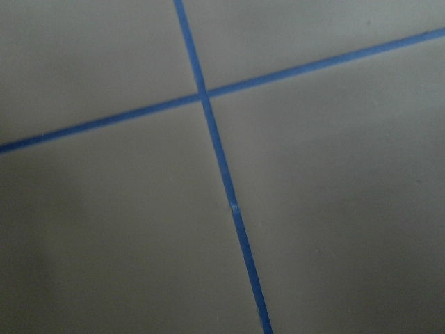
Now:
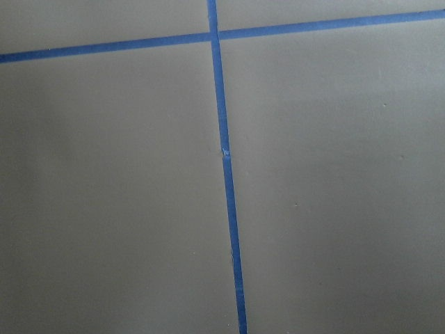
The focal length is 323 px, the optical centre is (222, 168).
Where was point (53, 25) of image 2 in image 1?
[45, 110]
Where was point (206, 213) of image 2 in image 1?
[224, 276]
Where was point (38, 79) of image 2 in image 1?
[35, 165]
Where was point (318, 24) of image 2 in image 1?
[303, 66]
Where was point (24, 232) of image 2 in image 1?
[36, 326]
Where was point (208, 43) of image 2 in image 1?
[199, 103]
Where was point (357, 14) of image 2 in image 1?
[340, 51]
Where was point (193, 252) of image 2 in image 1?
[217, 321]
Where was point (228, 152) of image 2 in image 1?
[236, 206]
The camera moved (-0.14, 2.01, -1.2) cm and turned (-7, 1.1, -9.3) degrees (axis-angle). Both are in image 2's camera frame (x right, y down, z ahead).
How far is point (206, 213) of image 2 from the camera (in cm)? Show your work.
Match in image 1: (224, 276)
Lens distortion: small
Without the rotation = (224, 276) rotated by (7, -1.1, 9.3) degrees = (204, 232)
Parallax in y = 232 - 213 = 19 px
Pixels from centre = 232 - 168 = 64 px
Depth = (focal length · move down - pixels from centre · move ahead) / parallax = (323 · 2.01 - 64 · (-1.2)) / 19 = (649.23 - (-76.8)) / 19 = 726.03 / 19 = 38.2 cm
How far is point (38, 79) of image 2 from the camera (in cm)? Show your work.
Match in image 1: (35, 165)
Lens distortion: small
Without the rotation = (35, 165) rotated by (7, -1.1, 9.3) degrees = (30, 94)
Parallax in y = 94 - 79 = 15 px
Pixels from centre = 94 - 168 = -74 px
Depth = (focal length · move down - pixels from centre · move ahead) / parallax = (323 · 2.01 - (-74) · (-1.2)) / 15 = (649.23 - 88.8) / 15 = 560.43 / 15 = 37.4 cm
